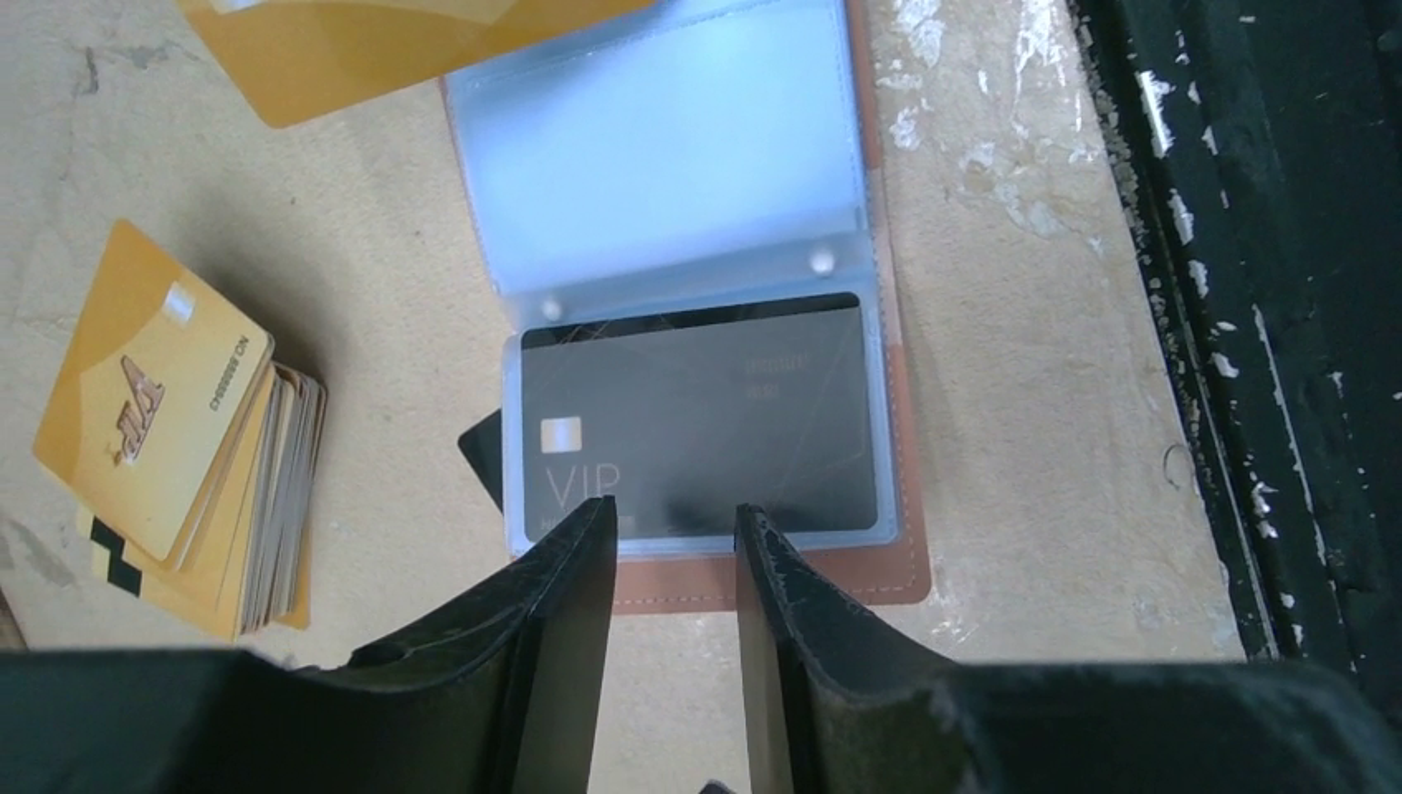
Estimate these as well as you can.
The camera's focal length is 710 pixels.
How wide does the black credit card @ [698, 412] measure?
around 0.052 m
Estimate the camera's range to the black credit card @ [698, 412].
around 0.164 m
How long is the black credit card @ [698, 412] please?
around 0.082 m
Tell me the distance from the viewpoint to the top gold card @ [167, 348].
around 0.191 m
